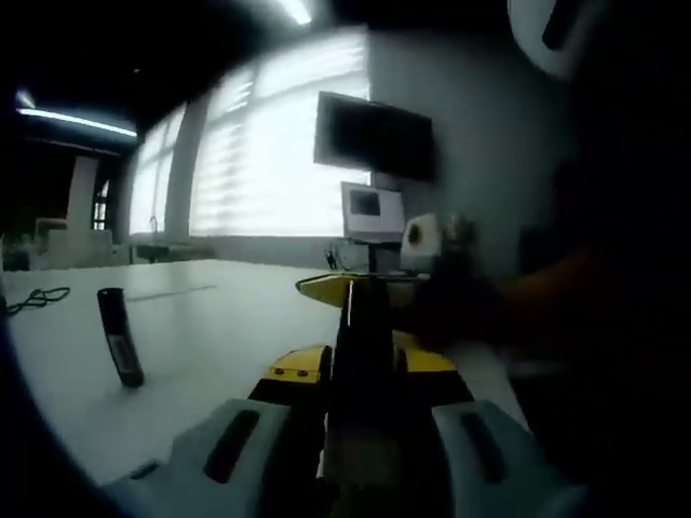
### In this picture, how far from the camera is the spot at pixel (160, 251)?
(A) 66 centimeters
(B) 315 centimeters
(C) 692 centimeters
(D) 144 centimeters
D

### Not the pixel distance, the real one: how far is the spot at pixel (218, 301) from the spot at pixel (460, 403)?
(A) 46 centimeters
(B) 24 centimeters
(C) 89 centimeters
A

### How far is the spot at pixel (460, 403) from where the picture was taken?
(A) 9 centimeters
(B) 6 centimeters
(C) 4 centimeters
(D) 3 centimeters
B

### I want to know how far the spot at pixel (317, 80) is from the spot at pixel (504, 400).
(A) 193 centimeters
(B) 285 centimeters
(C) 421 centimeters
A

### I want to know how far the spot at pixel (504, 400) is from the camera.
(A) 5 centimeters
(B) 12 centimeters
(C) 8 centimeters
B

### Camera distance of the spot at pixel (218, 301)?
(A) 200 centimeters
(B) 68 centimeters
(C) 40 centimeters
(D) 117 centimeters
C

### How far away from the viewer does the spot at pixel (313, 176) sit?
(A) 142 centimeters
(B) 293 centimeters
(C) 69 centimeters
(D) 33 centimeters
A

